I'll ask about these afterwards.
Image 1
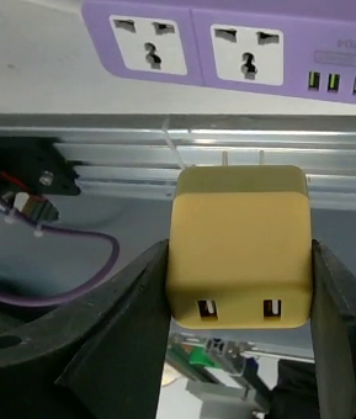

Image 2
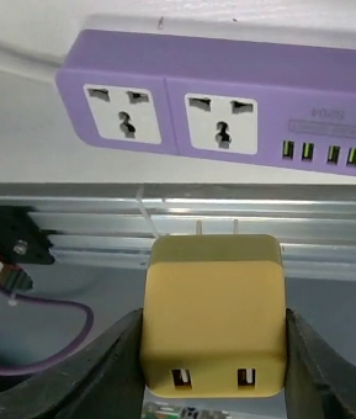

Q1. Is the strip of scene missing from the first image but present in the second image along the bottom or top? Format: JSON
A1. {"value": "top"}

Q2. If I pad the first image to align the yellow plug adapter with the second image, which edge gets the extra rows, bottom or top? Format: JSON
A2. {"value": "top"}

